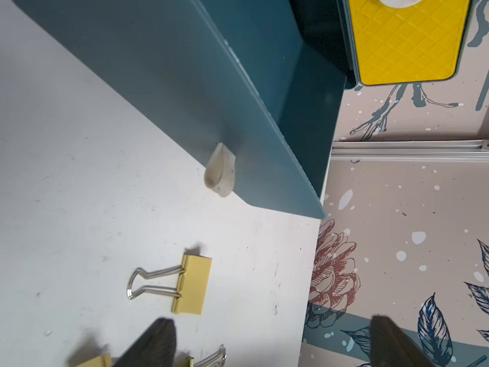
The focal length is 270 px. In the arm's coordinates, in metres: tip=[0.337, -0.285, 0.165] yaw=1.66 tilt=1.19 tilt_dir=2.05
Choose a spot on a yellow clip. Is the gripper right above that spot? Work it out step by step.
Yellow clip: at (189, 294)
Spot straight below the gripper: (33, 256)
Offset right in the picture ~ 0.112 m
Offset up in the picture ~ -0.075 m
Picture right, in the arm's axes = (cos(yaw), sin(yaw)) = (cos(1.66), sin(1.66)) = (-0.089, 0.996)
Picture up, in the arm's axes = (-sin(yaw), cos(yaw)) = (-0.996, -0.089)
Move = offset right * picture right + offset up * picture up = 0.112 * (-0.089, 0.996) + (-0.075) * (-0.996, -0.089) = (0.065, 0.118) m
New position = tip + move = (0.337, -0.285) + (0.065, 0.118) = (0.402, -0.167) m
Distance to move = sqrt(0.065**2 + 0.118**2) = 0.135 m
Lined up (within 0.02 m)? 0.135 >= 0.02, so no
